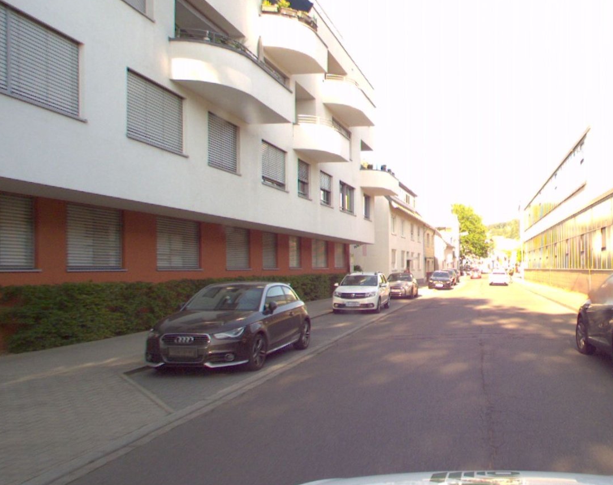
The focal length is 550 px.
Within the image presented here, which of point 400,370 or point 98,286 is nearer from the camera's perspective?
point 400,370

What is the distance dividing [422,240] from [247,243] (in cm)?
3528

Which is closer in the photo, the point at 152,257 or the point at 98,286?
the point at 98,286

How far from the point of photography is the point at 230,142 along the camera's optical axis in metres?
18.8

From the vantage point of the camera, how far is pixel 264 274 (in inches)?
945

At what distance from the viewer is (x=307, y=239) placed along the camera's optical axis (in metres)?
28.7

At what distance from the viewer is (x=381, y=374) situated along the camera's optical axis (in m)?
8.06

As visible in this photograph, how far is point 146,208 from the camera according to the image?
51.3 ft

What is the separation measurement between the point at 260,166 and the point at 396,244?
24.1m

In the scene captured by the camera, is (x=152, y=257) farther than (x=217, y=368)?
Yes

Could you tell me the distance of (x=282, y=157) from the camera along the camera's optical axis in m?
22.5

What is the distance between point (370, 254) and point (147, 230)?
25528 mm

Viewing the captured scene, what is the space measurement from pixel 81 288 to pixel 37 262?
3.26 ft

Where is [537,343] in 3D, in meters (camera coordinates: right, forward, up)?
(4.64, 10.29, -2.03)

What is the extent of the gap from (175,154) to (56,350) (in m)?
5.40

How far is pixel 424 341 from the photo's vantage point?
11.6 m

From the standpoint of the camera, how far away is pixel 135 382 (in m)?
8.80

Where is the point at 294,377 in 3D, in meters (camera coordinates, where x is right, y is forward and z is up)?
(-0.10, 8.67, -2.03)

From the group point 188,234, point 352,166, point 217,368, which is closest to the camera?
point 217,368

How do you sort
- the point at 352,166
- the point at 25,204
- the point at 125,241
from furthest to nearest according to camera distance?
the point at 352,166 > the point at 125,241 > the point at 25,204

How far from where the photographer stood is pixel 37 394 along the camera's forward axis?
8.40 m

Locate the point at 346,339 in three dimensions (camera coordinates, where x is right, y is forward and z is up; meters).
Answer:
(1.02, 13.28, -2.29)

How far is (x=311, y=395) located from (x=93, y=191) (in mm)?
7778
